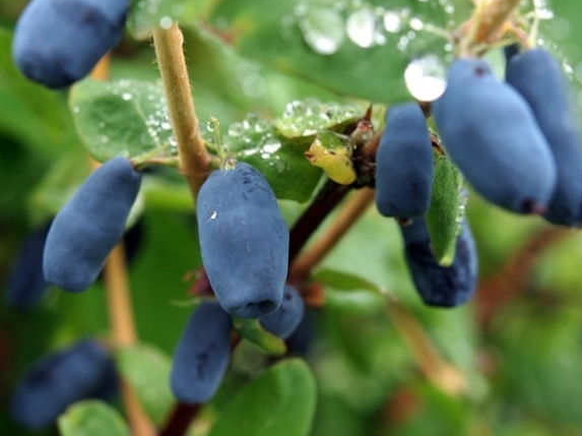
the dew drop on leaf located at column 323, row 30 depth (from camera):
17.1 cm
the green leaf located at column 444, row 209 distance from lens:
17.4 cm
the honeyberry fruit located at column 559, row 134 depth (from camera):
15.3 cm
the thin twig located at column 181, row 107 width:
0.3 cm
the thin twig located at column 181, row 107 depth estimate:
16.9 cm
